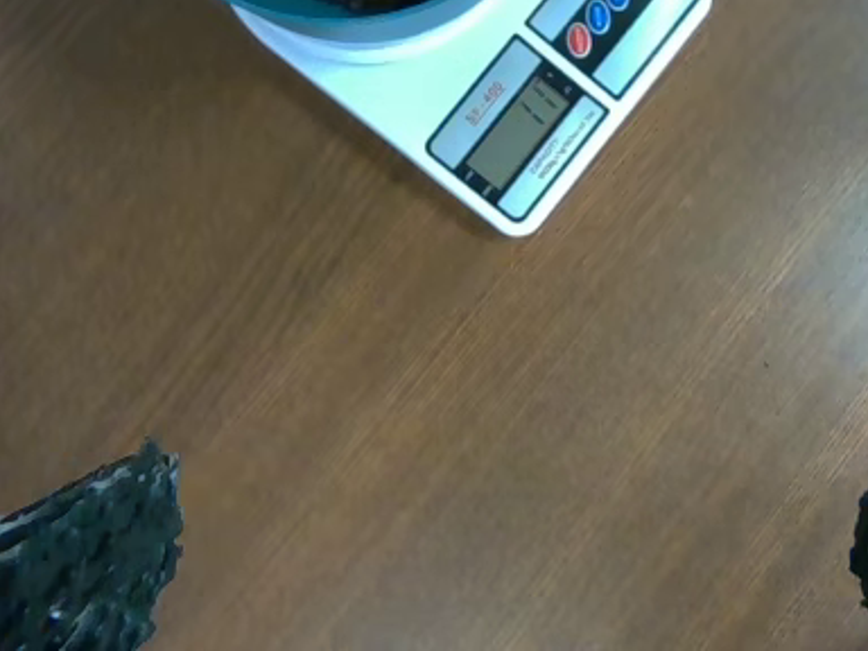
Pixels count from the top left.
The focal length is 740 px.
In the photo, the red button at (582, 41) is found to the right of the gripper.
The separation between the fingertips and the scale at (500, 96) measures 25.7 cm.
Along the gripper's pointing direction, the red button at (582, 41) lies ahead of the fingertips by 27.2 cm.
